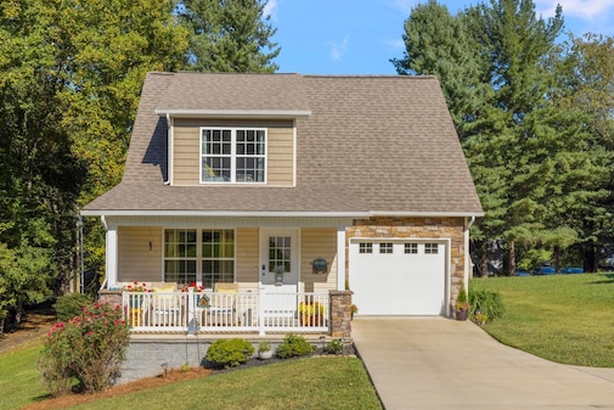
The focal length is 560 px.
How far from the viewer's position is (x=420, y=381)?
9.02m

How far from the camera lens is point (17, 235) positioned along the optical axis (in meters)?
23.6

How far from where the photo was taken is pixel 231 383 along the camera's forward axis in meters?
9.83

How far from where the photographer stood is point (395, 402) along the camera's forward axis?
7.76 metres

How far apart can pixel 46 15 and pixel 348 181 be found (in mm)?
18222

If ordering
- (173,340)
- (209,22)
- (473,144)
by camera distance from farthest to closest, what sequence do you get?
1. (209,22)
2. (473,144)
3. (173,340)

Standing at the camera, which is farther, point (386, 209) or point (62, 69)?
point (62, 69)

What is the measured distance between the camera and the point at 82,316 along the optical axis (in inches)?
427

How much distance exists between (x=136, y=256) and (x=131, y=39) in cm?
1476

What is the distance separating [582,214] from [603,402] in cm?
3199

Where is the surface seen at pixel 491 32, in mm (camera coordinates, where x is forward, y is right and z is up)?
(33747, 10818, 10128)

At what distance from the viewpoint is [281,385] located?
921cm

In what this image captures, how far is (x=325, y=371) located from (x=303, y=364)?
0.84 metres

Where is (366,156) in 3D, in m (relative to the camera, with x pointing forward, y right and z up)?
(16.52, 1.73, 1.42)

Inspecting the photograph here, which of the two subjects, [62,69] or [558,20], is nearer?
[62,69]

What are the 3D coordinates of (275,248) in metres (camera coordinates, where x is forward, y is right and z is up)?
(14.63, -0.83, -1.15)

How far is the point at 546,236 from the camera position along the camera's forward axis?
31150 mm

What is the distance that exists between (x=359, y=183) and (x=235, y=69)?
22.4 meters

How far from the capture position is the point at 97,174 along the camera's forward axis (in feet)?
83.3

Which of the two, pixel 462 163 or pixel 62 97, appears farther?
pixel 62 97

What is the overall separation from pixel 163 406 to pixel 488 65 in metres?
29.8

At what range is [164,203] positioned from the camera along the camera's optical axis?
1277 centimetres

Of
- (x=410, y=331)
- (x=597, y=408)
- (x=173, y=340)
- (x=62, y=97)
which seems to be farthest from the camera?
(x=62, y=97)
